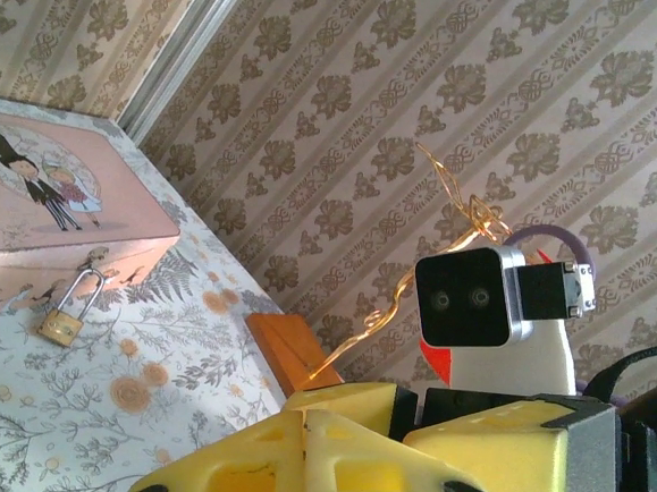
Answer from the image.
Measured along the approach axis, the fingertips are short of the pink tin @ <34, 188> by 31.4 cm.
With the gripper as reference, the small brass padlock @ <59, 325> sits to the left.
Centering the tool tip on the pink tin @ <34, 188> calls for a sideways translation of 23.8 cm left.
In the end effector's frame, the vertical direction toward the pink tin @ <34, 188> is down.
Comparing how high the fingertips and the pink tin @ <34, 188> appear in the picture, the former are lower.
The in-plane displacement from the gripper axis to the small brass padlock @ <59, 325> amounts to 21.5 cm left and 14.1 cm down.
